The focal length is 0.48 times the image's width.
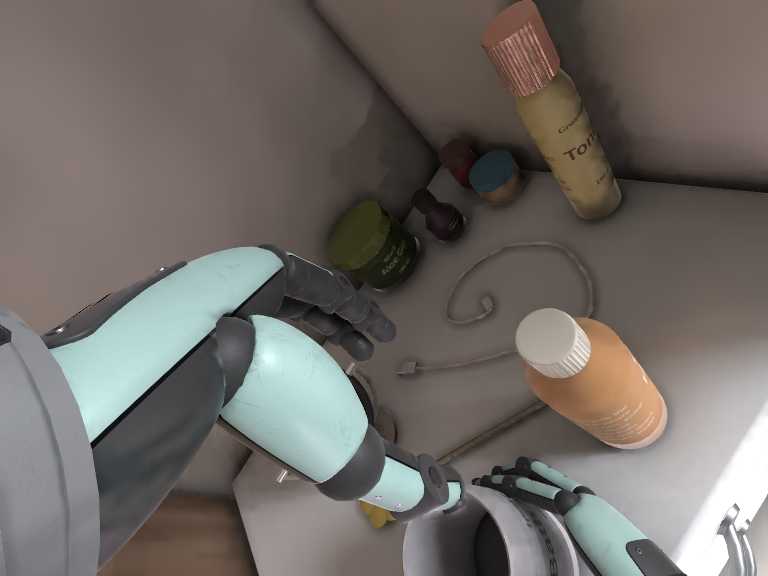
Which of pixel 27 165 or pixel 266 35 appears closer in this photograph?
pixel 27 165

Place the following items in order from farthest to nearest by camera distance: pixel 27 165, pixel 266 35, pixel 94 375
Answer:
pixel 266 35, pixel 27 165, pixel 94 375

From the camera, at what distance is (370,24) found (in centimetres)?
39.3

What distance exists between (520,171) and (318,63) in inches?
10.49

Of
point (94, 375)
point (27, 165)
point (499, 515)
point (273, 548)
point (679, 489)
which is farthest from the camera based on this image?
point (273, 548)

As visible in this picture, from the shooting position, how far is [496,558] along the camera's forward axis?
0.28 metres

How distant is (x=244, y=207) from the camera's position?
45.3 cm

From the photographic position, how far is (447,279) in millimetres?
455

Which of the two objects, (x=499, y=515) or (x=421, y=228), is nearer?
(x=499, y=515)

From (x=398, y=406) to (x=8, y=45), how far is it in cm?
47.4

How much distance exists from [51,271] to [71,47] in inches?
8.12

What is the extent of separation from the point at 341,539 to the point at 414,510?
348 mm

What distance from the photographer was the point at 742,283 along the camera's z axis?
26.6 cm

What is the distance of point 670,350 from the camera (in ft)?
0.91

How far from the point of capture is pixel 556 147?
296 mm

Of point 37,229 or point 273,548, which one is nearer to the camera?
point 37,229

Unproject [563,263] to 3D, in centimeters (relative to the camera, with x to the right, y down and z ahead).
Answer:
(17.2, -2.3, 36.4)

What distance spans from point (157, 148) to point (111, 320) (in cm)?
40.5

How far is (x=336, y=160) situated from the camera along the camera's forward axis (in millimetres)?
495

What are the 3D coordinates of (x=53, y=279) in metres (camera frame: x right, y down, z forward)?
(-0.329, -0.008, 0.378)

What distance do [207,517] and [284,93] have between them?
0.55 metres

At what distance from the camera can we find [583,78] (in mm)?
298

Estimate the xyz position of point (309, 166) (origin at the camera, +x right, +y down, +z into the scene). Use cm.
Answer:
(-9.4, -15.3, 47.8)
